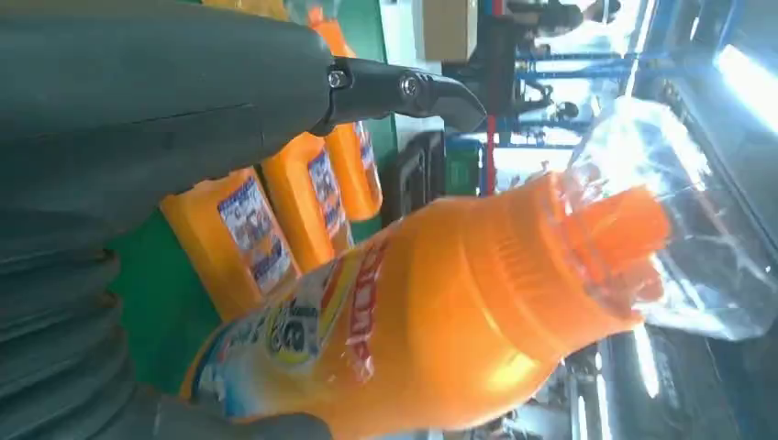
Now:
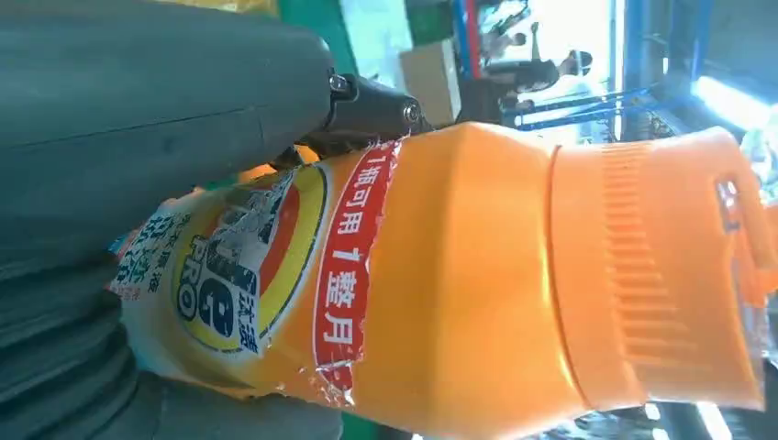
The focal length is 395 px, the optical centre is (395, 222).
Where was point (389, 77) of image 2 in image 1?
[407, 5]
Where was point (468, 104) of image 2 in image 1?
[483, 45]
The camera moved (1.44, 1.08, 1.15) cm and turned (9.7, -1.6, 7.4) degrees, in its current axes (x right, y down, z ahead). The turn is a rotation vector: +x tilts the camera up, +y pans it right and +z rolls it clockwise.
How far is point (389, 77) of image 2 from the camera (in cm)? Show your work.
In image 1: (407, 5)
Lens distortion: small
Without the rotation = (407, 5) rotated by (-9.7, 1.6, -7.4) degrees = (395, 85)
Parallax in y = 85 − 77 = 8 px, too small to triangulate
Estimated depth ≈ 87.7 cm
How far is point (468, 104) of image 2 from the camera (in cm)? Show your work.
In image 1: (483, 45)
Lens distortion: small
Without the rotation = (483, 45) rotated by (-9.7, 1.6, -7.4) degrees = (471, 110)
Parallax in y = 110 − 104 = 6 px, too small to triangulate
Estimated depth ≈ 170.0 cm
